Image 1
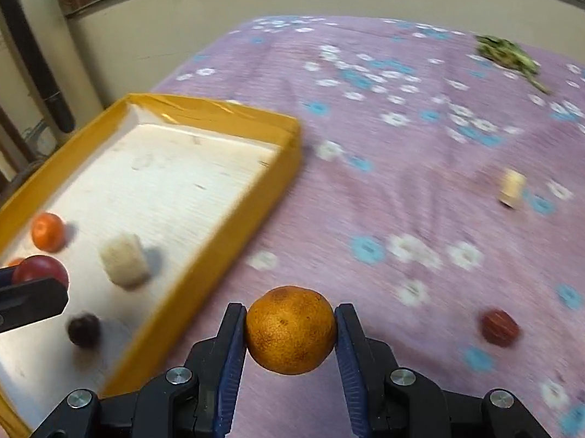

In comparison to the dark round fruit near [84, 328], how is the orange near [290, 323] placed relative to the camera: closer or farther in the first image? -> closer
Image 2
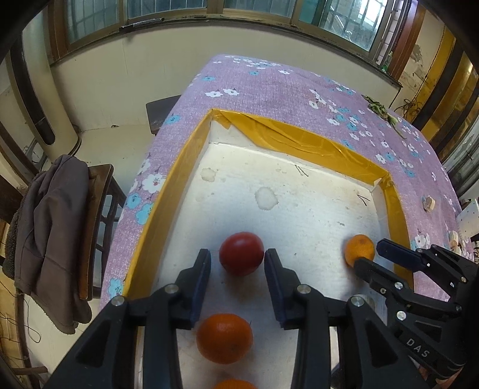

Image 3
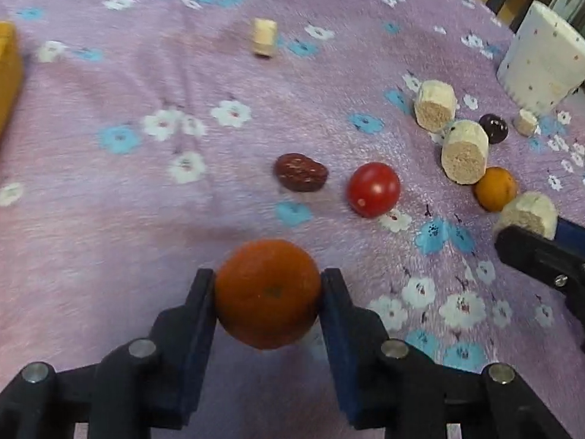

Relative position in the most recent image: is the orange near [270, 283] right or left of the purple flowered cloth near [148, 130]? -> right
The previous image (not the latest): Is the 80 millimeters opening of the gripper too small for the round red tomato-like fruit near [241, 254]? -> No.
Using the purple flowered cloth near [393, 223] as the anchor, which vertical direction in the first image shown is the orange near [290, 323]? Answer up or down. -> down
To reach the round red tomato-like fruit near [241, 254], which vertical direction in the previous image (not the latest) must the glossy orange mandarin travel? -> up
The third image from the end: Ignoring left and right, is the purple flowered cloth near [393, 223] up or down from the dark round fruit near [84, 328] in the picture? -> up
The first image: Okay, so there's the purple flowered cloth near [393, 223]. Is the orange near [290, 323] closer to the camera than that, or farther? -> closer
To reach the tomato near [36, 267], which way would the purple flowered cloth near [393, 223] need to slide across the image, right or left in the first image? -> left
